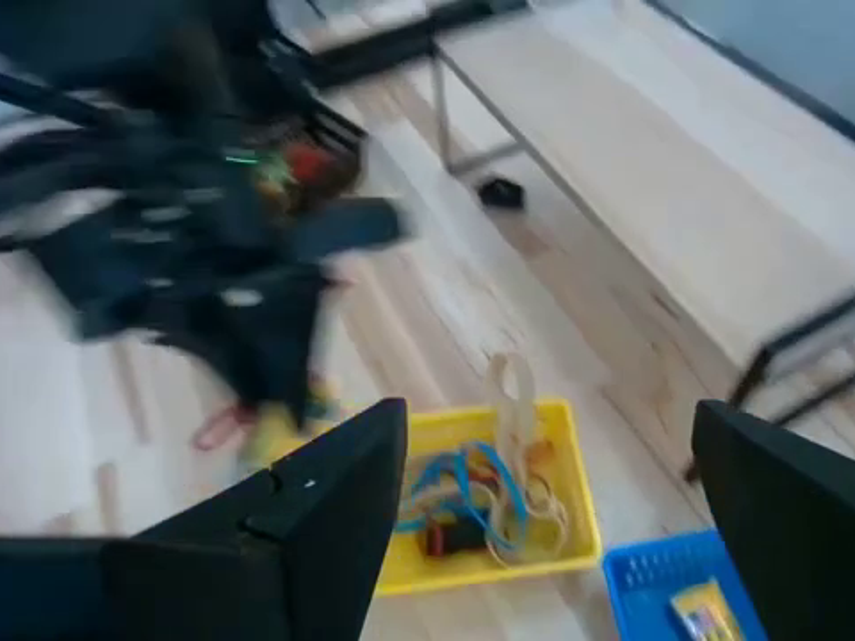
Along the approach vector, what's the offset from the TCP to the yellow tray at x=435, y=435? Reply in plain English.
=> Only counting the approach direction, the yellow tray at x=435, y=435 is forward of the fingertip plane by 26.3 cm.
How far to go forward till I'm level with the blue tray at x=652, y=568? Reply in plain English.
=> Along the tool axis, the blue tray at x=652, y=568 sits beyond the tool tip by 18.8 cm.
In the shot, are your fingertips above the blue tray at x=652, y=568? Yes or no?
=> Yes.
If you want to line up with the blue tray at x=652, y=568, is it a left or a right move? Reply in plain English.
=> The side of the gripper that the blue tray at x=652, y=568 is on is the right.
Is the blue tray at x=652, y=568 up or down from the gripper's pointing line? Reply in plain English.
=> In the gripper frame, the vertical direction toward the blue tray at x=652, y=568 is down.
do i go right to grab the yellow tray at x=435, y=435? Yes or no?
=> no
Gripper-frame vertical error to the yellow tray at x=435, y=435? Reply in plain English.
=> The up/down move of the end effector in its own frame that lines it up with the yellow tray at x=435, y=435 is 16.5 cm down.
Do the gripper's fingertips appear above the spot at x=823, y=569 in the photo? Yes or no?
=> Yes.
